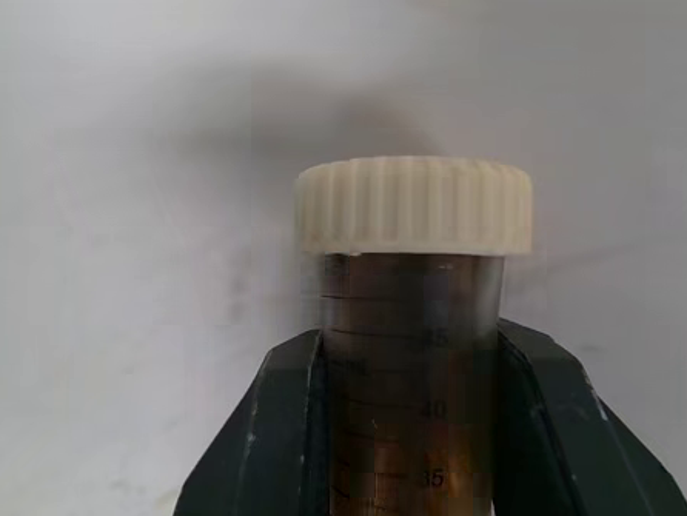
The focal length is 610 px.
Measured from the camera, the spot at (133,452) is 4.4 inches away.
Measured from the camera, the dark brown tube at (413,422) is 3.1 inches away.
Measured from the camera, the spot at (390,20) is 4.0 inches away.
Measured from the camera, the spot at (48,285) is 4.4 inches away.
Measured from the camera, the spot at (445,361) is 3.1 inches away.
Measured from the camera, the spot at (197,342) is 4.3 inches away.
